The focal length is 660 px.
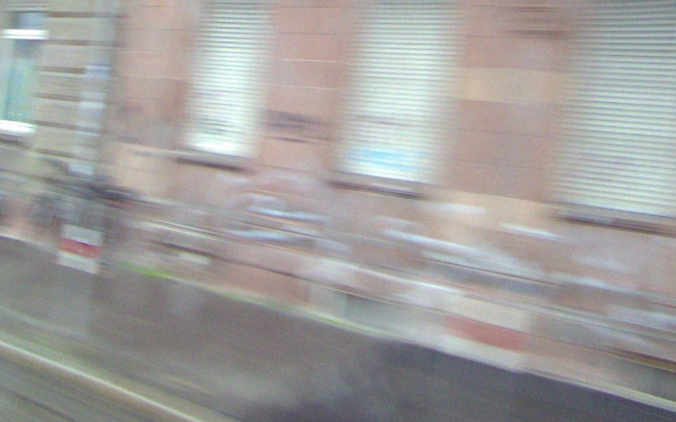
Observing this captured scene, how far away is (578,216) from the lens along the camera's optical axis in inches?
233

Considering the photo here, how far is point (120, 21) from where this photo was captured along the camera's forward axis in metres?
8.00

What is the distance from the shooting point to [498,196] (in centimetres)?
619

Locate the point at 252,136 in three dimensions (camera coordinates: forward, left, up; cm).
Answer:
(752, 99, 82)

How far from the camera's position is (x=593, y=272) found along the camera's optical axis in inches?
233

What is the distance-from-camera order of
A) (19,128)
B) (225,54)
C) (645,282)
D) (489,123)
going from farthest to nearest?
(19,128)
(225,54)
(489,123)
(645,282)

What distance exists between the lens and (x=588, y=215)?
232 inches

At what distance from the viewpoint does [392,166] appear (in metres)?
6.86

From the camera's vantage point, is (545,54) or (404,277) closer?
(545,54)

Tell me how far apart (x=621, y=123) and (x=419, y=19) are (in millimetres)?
2100

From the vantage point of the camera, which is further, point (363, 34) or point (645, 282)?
point (363, 34)

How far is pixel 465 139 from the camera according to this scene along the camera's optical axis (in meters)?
6.27

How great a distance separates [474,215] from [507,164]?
1.75 feet

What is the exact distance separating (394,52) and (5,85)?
6.13 metres

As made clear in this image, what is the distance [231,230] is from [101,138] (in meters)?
2.24

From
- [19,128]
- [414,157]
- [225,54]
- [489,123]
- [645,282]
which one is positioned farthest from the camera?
[19,128]

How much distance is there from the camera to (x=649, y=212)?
5.93 meters

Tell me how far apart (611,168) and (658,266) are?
0.87 m

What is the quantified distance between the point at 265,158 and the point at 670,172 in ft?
12.4

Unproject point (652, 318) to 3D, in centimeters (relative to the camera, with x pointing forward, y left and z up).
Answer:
(570, -248, -82)

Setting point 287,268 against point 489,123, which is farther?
point 287,268

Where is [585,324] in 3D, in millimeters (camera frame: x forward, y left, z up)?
(5762, -1992, -875)

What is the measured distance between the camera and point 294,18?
7.01 meters
